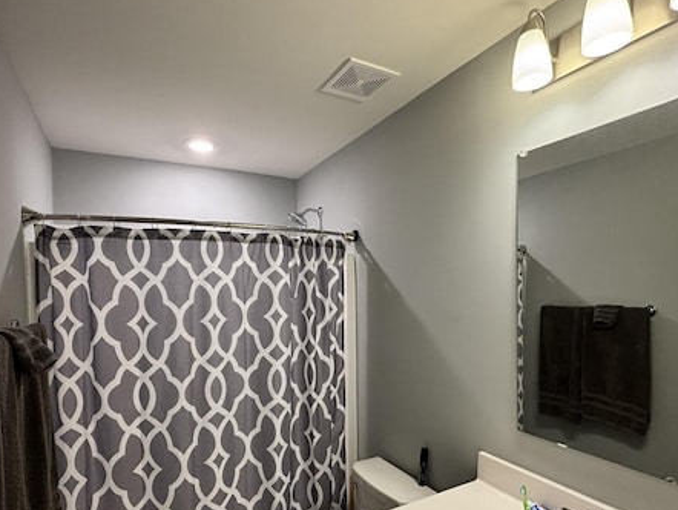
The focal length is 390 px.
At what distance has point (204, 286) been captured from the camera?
5.54 ft

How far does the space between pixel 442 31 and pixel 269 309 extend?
1.27 metres

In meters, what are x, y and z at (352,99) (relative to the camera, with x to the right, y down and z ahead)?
(0.05, -0.64, 1.73)

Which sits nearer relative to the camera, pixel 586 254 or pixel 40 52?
pixel 586 254

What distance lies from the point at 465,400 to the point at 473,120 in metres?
1.02

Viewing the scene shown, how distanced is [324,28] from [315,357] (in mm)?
1366

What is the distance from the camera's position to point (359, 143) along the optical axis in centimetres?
212

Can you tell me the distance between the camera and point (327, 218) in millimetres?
2403

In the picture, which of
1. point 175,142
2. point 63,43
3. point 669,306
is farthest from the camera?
point 175,142

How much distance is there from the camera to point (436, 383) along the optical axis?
152cm

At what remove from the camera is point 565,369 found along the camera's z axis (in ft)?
3.62

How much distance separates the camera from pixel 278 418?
5.77ft

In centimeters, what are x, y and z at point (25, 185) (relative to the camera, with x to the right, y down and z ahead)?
(-124, -26, 156)

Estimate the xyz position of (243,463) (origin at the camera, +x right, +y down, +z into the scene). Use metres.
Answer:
(-0.44, 0.95, 1.66)

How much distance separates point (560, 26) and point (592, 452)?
3.92 feet

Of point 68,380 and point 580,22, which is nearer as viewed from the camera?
point 580,22

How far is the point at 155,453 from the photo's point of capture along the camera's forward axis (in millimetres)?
1512

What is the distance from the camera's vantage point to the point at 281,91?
5.47ft

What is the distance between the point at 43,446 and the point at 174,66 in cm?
134

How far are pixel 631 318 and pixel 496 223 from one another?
498 millimetres

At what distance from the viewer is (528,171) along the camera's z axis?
4.11 ft

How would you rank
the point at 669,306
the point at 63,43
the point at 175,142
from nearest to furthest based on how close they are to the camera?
the point at 669,306
the point at 63,43
the point at 175,142

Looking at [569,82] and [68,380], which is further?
[68,380]
